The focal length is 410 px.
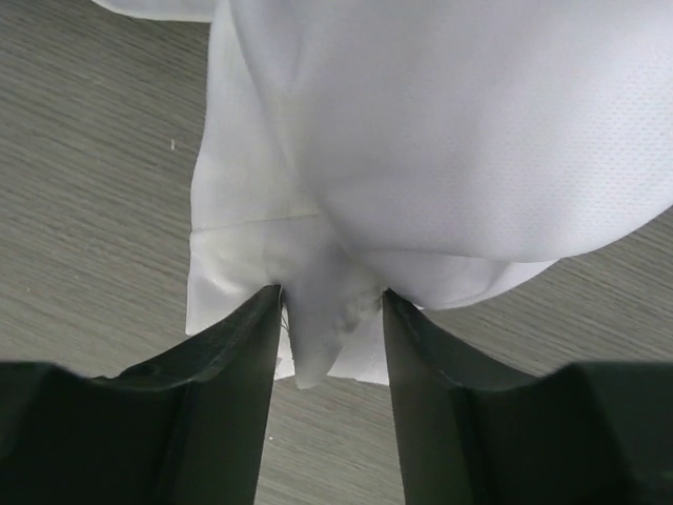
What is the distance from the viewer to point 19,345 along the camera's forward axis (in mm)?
198

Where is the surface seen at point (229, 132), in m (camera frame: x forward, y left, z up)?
(0.142, 0.037, 0.041)

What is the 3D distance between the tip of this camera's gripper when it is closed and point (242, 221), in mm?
44

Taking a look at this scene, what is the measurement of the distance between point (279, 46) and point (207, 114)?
0.043m

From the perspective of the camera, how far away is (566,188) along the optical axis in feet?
0.335

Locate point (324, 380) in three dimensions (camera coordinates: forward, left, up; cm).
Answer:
(18.6, 0.6, -5.8)

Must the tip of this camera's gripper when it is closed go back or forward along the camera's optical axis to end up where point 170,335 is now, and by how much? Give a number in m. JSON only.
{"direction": "forward", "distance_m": 0.038}

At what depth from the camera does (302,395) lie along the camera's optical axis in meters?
0.191

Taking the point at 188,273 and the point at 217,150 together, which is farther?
the point at 188,273

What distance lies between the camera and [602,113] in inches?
3.85

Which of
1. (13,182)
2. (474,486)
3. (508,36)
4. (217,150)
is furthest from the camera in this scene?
(13,182)

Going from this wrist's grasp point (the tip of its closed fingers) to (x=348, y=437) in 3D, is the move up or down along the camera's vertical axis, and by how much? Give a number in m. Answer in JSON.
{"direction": "down", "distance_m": 0.071}

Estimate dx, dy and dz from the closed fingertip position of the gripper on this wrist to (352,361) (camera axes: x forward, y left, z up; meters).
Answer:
(0.018, -0.009, -0.027)

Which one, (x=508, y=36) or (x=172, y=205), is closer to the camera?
(x=508, y=36)

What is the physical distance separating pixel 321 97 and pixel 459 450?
0.093 m

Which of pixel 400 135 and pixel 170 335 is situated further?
pixel 170 335

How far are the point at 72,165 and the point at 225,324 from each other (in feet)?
0.370

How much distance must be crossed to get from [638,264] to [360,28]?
134mm

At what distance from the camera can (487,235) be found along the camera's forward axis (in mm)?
111

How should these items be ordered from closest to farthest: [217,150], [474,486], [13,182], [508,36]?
1. [474,486]
2. [508,36]
3. [217,150]
4. [13,182]

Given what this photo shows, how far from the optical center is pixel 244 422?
9.6 cm

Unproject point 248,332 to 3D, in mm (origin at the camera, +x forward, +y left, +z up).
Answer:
(100, 22, -20)

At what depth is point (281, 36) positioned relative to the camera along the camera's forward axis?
0.115 metres

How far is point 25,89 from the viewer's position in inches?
6.17

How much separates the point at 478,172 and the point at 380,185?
0.027 meters

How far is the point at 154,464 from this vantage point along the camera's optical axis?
0.057 metres

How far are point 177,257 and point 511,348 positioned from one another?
0.479ft
